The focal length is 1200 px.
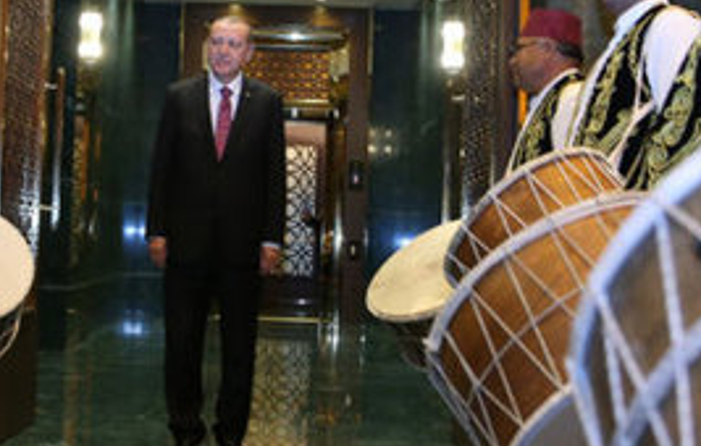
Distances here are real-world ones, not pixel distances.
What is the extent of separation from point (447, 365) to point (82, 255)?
9.05 metres

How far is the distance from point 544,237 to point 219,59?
9.42 ft

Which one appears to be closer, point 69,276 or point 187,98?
point 187,98

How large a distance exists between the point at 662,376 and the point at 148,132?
44.6 feet

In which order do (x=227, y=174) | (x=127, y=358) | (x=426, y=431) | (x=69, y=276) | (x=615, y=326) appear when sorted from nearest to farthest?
(x=615, y=326), (x=227, y=174), (x=426, y=431), (x=127, y=358), (x=69, y=276)

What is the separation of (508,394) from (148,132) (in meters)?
12.8

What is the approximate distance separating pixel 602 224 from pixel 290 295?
14.1m

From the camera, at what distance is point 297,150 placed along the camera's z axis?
17.7 metres

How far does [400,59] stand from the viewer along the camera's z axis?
1415 cm

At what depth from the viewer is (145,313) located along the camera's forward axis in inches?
477

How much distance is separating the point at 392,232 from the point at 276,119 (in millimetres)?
8959

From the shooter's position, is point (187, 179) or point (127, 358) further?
point (127, 358)

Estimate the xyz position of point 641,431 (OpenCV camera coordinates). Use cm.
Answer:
(21, 15, 93)

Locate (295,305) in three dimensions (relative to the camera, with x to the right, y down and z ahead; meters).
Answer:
(-0.71, 1.04, 15.16)

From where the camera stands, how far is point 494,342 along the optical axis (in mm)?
1752

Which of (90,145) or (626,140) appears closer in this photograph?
(626,140)

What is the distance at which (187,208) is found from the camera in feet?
14.7

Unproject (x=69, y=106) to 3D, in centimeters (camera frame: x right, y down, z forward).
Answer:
(-226, -94, 944)

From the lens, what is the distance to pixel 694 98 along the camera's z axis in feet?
7.65

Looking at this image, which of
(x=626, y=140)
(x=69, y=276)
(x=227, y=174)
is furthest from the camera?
(x=69, y=276)

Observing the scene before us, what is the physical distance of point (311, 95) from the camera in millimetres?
15340

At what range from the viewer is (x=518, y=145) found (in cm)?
376

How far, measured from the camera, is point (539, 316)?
171cm
